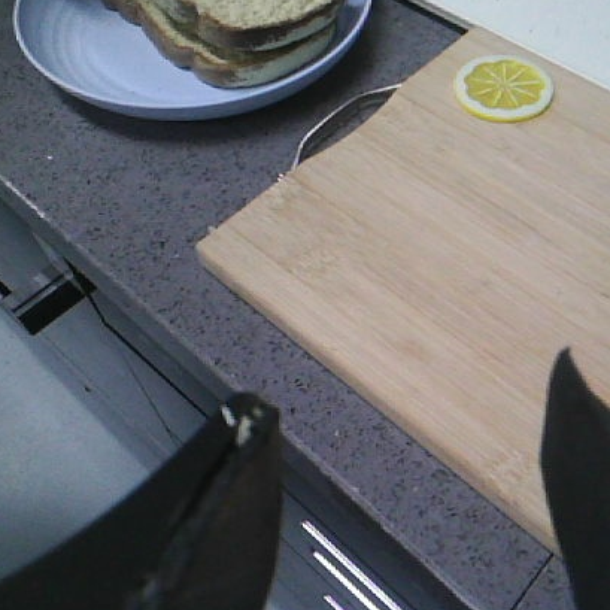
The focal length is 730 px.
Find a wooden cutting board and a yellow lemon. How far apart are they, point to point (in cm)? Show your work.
Wooden cutting board: pixel (448, 248), depth ≈ 36.7 cm
Yellow lemon: pixel (501, 88), depth ≈ 43.5 cm
Gap in the image plane ≈ 10.1 cm
Depth gap = 43.5 − 36.7 = 6.8 cm
Total distance = √(gap in the image plane² + depth gap²) = √(10.1² + 6.8²) = 12.2 cm
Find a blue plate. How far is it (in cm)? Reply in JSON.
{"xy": [76, 41], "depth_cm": 48.0}
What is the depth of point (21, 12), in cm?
46.1
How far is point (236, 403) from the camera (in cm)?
10.7
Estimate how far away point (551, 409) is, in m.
0.106
